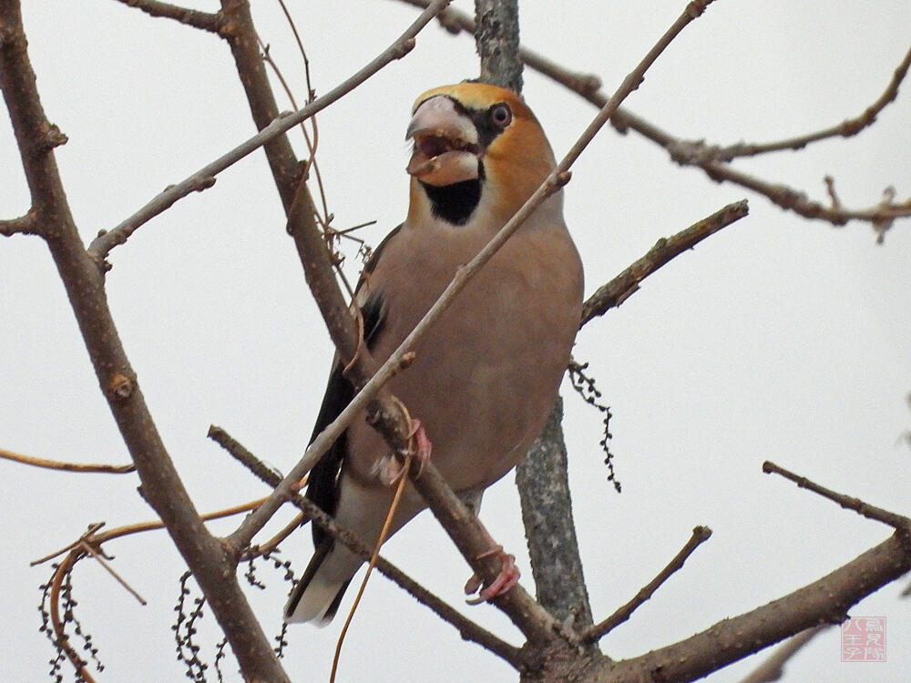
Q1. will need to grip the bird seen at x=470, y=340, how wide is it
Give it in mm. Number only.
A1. 67

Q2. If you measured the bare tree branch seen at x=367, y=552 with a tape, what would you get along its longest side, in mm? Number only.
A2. 100

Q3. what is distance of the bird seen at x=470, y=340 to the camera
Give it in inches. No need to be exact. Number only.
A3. 21

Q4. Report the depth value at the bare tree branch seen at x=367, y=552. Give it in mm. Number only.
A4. 470

